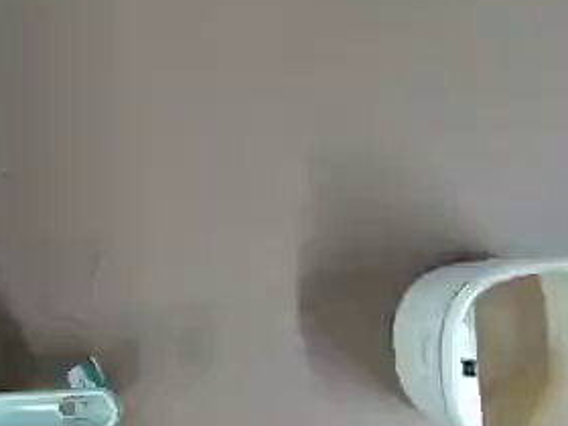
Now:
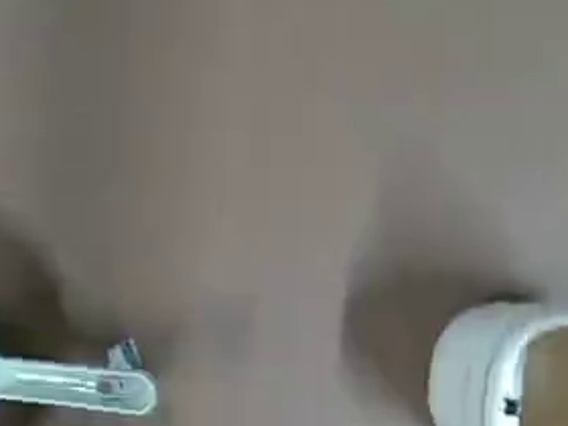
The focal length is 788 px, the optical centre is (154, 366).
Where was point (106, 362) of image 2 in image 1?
[68, 384]
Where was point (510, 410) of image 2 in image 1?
[467, 371]
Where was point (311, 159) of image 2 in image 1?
[240, 153]
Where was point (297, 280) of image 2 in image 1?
[246, 274]
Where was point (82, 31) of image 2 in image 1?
out of view
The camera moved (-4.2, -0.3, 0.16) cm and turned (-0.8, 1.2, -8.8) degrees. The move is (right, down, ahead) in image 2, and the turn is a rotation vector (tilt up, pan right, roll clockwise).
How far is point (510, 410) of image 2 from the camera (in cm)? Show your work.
Same point in image 1: (467, 371)
Lens distortion: small
Without the rotation = (467, 371) rotated by (0.8, -1.2, 8.8) degrees = (444, 406)
Shift in x = 444 - 510 = -66 px
Pixels from centre = 444 - 154 = 290 px
Depth = (focal length · move right - pixels from centre · move ahead) / shift = (788 · (-4.2) - 290 · 0.16) / (-66) = (-3309.6 - 46.4) / (-66) = -3356 / (-66) = 50.8 cm
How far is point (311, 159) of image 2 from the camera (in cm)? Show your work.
Same point in image 1: (240, 153)
Lens distortion: small
Without the rotation = (240, 153) rotated by (0.8, -1.2, 8.8) degrees = (256, 156)
Shift in x = 256 - 311 = -55 px
Pixels from centre = 256 - 154 = 102 px
Depth = (focal length · move right - pixels from centre · move ahead) / shift = (788 · (-4.2) - 102 · 0.16) / (-55) = (-3309.6 - 16.32) / (-55) = -3325.92 / (-55) = 60.5 cm
